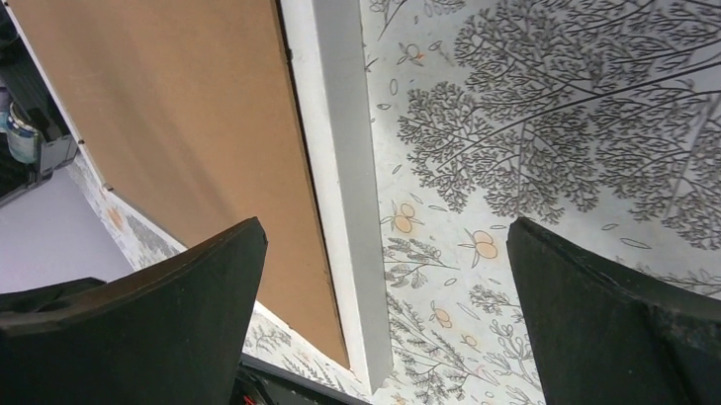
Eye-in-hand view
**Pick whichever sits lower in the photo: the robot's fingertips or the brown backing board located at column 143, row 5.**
the robot's fingertips

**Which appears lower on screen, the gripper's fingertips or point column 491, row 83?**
the gripper's fingertips

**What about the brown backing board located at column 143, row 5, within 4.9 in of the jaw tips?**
no

